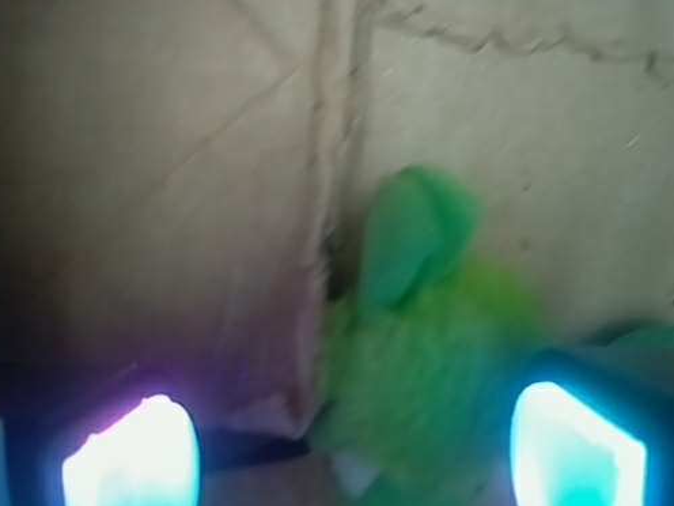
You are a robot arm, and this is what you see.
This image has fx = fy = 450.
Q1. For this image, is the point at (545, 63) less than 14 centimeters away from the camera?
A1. yes

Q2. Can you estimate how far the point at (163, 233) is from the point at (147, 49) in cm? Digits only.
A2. 3.8

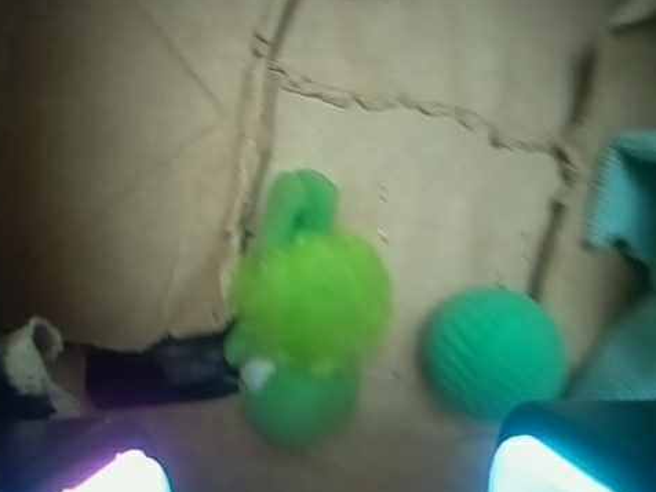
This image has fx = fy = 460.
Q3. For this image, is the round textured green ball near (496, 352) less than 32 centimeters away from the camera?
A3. yes

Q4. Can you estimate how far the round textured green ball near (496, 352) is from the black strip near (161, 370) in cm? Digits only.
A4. 10.1

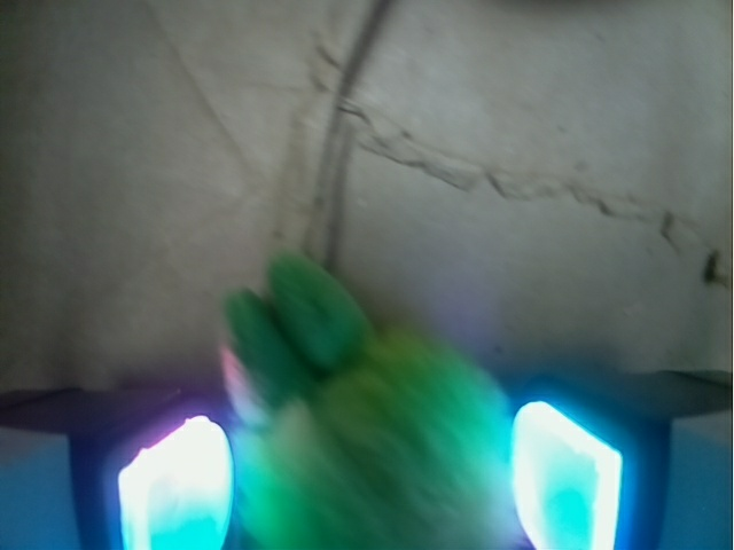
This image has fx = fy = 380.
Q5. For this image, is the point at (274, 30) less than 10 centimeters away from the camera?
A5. yes

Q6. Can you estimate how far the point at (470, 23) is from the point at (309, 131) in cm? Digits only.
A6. 3.8

